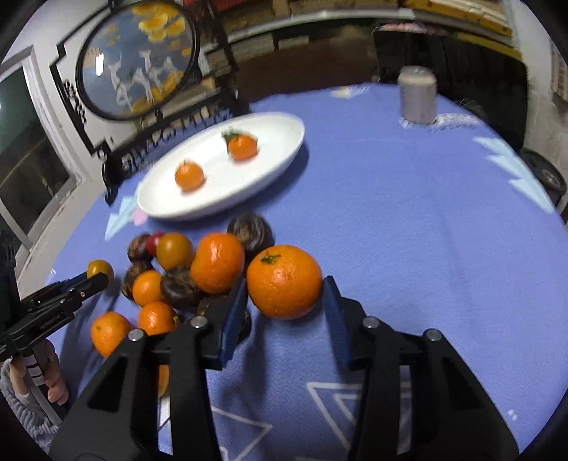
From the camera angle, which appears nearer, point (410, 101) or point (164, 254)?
point (164, 254)

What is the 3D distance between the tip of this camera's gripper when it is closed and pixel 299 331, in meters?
0.034

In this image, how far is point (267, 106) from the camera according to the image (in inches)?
19.41

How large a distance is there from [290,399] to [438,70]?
8.764ft

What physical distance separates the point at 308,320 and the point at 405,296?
0.068m

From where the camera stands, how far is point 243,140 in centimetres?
27.7

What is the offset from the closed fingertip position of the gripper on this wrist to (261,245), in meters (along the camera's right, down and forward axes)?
(-0.019, -0.020, 0.043)

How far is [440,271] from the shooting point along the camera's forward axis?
0.412ft

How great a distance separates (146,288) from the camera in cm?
15.0

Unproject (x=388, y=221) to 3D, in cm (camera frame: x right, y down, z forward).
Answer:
(8.9, -0.3, 17.0)

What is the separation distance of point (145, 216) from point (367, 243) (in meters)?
0.304

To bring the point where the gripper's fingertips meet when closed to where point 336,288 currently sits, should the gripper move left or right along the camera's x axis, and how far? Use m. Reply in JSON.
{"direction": "right", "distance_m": 0.026}

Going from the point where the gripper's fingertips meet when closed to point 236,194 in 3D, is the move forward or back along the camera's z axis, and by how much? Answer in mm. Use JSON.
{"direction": "forward", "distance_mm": 70}

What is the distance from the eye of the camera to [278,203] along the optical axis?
223 mm

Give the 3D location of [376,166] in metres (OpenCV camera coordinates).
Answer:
(0.104, -0.066, 0.226)

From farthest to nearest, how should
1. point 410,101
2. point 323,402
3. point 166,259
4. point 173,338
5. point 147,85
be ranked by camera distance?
point 147,85 > point 410,101 > point 166,259 > point 323,402 > point 173,338

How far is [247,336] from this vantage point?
136 mm

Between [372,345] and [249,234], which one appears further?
[249,234]

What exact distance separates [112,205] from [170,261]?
35.4 cm

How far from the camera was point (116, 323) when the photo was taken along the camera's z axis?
129 millimetres

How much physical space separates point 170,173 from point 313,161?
0.240 metres

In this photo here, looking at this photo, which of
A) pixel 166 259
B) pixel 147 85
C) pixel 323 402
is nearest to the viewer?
pixel 323 402

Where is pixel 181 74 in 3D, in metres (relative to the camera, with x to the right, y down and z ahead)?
(-0.217, -0.318, 0.343)

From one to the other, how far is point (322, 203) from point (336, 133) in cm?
15.8

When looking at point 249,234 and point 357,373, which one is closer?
point 357,373

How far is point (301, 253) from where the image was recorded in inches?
4.98

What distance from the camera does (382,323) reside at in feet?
0.241
